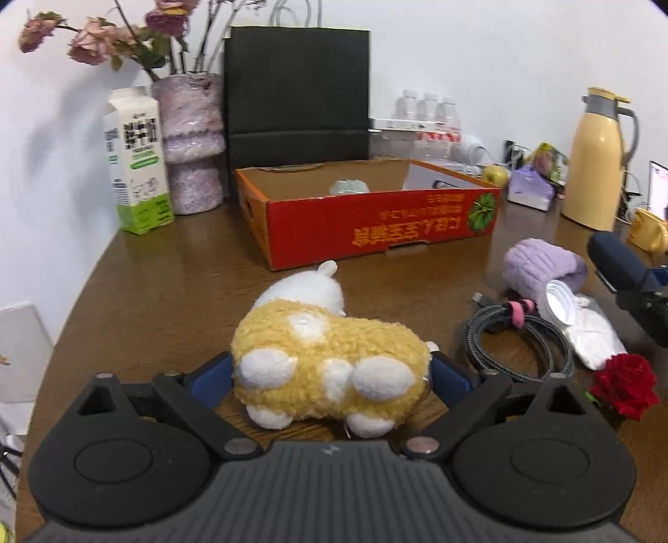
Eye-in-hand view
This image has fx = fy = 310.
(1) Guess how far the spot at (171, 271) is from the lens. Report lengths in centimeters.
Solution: 31.2
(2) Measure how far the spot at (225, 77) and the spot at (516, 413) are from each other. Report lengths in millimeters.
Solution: 554
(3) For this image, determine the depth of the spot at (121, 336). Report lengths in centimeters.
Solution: 21.3
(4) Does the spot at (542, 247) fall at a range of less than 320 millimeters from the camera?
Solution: yes
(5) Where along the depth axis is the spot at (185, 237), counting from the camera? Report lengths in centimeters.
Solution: 39.8
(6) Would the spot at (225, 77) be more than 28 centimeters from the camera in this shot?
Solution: yes
